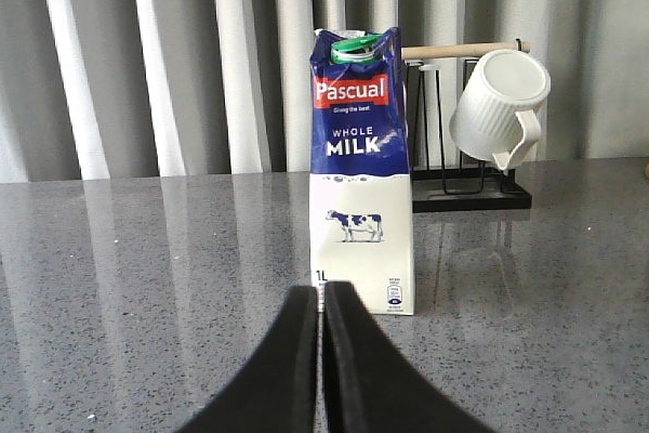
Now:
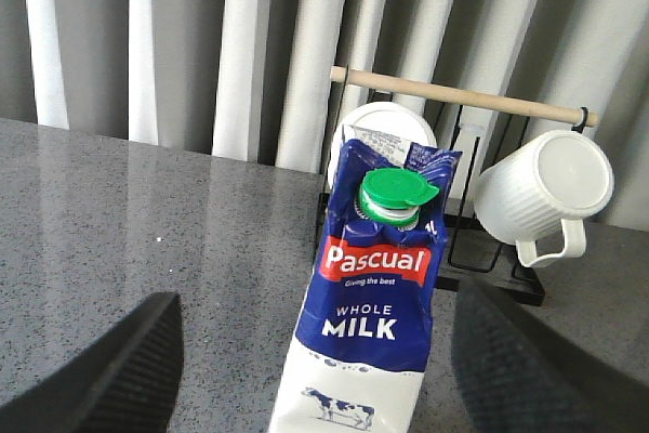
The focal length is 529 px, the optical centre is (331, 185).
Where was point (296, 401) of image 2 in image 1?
[325, 232]
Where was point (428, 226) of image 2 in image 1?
[382, 58]
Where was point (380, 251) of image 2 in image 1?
[353, 85]
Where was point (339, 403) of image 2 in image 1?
[354, 218]
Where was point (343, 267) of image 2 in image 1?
[329, 96]
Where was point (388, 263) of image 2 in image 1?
[361, 94]
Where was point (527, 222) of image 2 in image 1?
[492, 128]
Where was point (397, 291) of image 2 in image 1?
[373, 114]
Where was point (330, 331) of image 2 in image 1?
[332, 151]
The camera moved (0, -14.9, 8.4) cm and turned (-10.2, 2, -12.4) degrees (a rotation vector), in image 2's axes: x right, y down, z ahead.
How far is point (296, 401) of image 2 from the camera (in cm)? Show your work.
Match in image 1: (325, 232)
Lens distortion: small
Without the rotation = (325, 232) rotated by (10.2, -2, 12.4) degrees = (307, 134)
Disparity in y = 134 - 401 = -267 px
Pixels from centre = 134 - 185 = -51 px
Depth = (focal length * move down - pixels from centre * move ahead) / disparity = (529 * (-14.9) - (-51) * 8.4) / (-267) = (-7882.1 - (-428.4)) / (-267) = -7453.7 / (-267) = 27.9 cm
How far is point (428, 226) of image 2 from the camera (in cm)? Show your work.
Match in image 1: (382, 58)
Lens distortion: small
Without the rotation = (382, 58) rotated by (10.2, -2, 12.4) degrees = (404, -33)
Disparity in y = -33 - 226 = -259 px
Pixels from centre = -33 - 185 = -218 px
Depth = (focal length * move down - pixels from centre * move ahead) / disparity = (529 * (-14.9) - (-218) * 8.4) / (-259) = (-7882.1 - (-1831.2)) / (-259) = -6050.9 / (-259) = 23.4 cm
